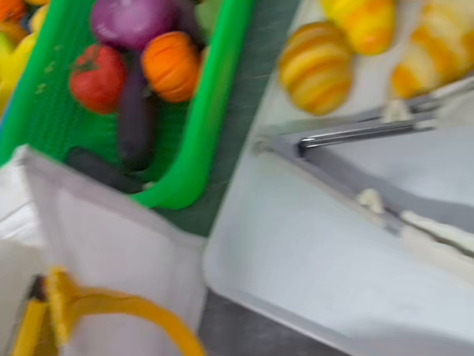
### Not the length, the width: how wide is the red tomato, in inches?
2.6 inches.

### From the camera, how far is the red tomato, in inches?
18.6 inches.

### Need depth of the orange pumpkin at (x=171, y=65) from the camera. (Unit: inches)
16.7 inches.

